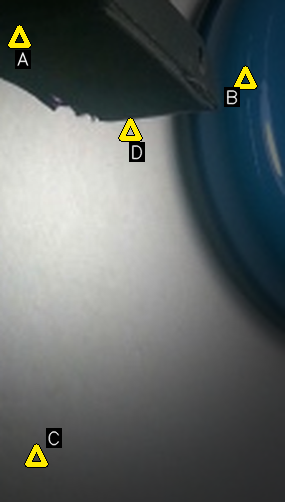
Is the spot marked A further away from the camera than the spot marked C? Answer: No.
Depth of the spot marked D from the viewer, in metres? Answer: The depth of the spot marked D is 0.152 m.
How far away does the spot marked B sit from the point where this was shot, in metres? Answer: The estimated depth of the spot marked B from the camera is 0.146 m.
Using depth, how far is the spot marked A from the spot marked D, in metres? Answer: The segment joining the spot marked A and the spot marked D has a length of 0.081 m.
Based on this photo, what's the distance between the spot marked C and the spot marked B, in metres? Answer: From the spot marked C to the spot marked B it is 0.109 m.
